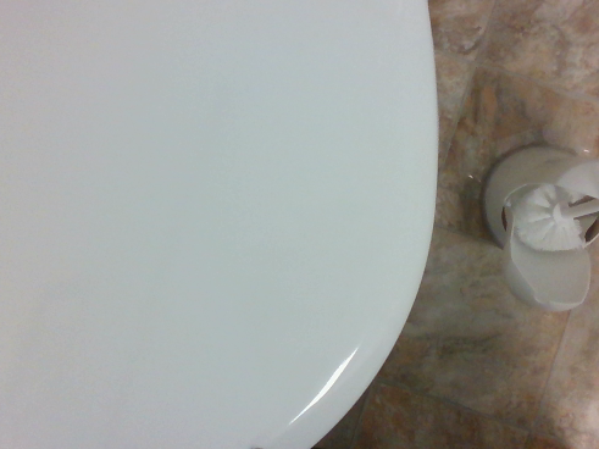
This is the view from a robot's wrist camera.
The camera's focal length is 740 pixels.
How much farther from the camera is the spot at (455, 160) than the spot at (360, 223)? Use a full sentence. In this image, the spot at (455, 160) is behind the spot at (360, 223) by roughly 18.9 in.
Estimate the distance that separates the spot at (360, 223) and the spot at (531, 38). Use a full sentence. The spot at (360, 223) and the spot at (531, 38) are 23.0 in apart.
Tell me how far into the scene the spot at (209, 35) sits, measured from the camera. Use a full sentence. From the lens, the spot at (209, 35) is about 18.3 in away.
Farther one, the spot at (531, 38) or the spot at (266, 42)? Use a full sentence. Depth comparison of the spot at (531, 38) and the spot at (266, 42): the farther is the spot at (531, 38).
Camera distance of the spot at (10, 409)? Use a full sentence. Measured from the camera, the spot at (10, 409) is 18.0 in away.
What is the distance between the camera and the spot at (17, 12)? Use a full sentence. Looking through the camera, the spot at (17, 12) is about 18.5 in away.
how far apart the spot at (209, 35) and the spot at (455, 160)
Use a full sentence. The segment joining the spot at (209, 35) and the spot at (455, 160) has a length of 21.3 in.
